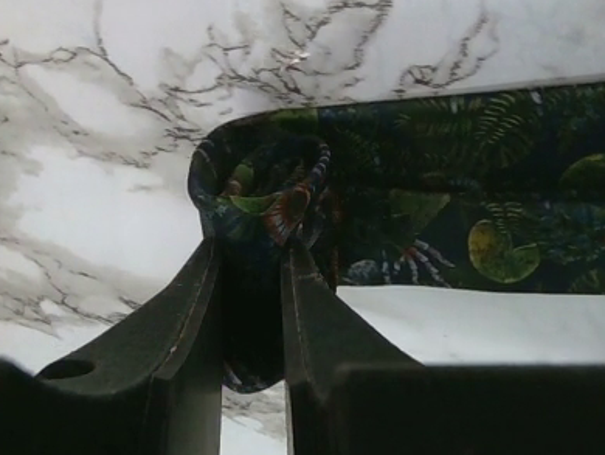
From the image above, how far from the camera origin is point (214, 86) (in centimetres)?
18.2

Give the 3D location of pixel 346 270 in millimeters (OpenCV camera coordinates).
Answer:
(13, 13, 186)

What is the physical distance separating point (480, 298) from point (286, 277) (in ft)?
0.31

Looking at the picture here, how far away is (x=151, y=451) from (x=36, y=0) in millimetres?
174

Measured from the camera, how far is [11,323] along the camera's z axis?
301 millimetres

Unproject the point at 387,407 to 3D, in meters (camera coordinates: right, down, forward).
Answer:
(0.004, 0.010, 0.033)

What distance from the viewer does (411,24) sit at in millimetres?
151

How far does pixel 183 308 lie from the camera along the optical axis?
0.10 metres

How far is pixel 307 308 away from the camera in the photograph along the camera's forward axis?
100 mm

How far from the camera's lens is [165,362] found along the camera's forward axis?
78 mm

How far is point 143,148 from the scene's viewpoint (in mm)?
206

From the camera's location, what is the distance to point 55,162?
22.6cm

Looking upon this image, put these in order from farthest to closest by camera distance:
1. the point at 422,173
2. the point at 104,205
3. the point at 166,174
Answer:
1. the point at 104,205
2. the point at 166,174
3. the point at 422,173

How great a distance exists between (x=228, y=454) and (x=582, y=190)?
8.19 inches

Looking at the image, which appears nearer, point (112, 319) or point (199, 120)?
point (199, 120)

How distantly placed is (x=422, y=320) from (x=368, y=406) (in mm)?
176

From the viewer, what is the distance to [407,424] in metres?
0.03

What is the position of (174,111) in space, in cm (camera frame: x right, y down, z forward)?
(-4.1, -3.8, 19.2)

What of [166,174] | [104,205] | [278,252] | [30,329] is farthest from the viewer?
[30,329]

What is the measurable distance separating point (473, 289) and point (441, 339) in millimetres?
35

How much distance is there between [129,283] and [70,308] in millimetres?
45

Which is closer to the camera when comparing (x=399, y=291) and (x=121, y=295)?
(x=399, y=291)

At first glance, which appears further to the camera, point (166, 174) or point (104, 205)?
point (104, 205)
